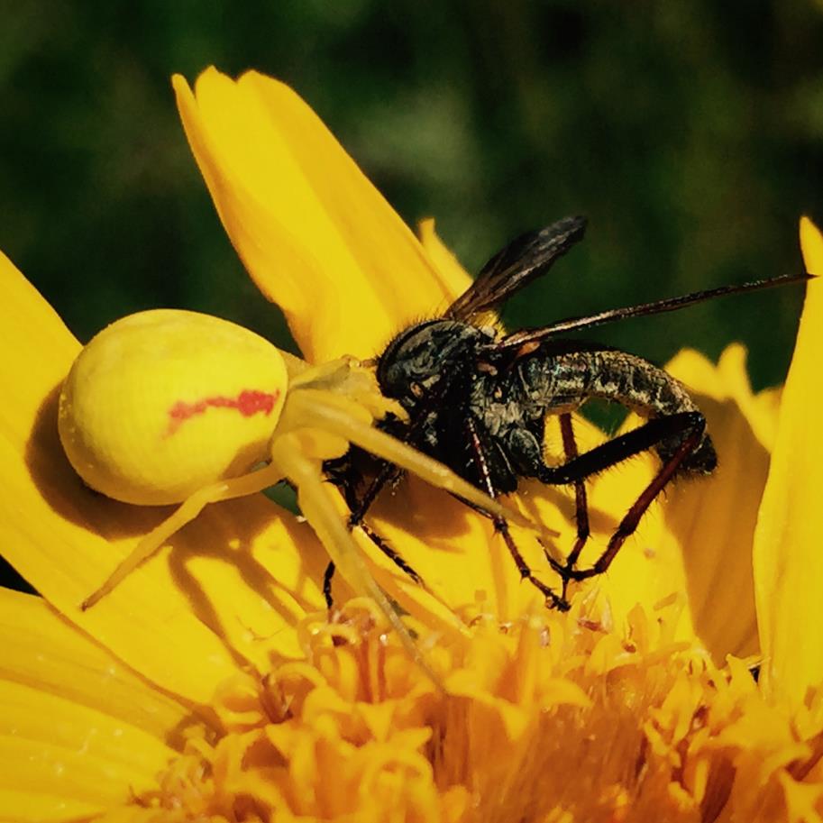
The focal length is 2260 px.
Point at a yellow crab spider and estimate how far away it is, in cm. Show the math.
Pixel: (224, 428)
Edges: (62, 388), (527, 522)
Apparent span = √((527 - 62)² + (522 - 388)²) = 484 px
True span ≈ 1.6 cm
Depth = focal length · true span / apparent span = 2260 · 1.6 / 484 = 7.5 cm
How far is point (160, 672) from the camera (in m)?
0.07
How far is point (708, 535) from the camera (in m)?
0.09
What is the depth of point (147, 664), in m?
0.07
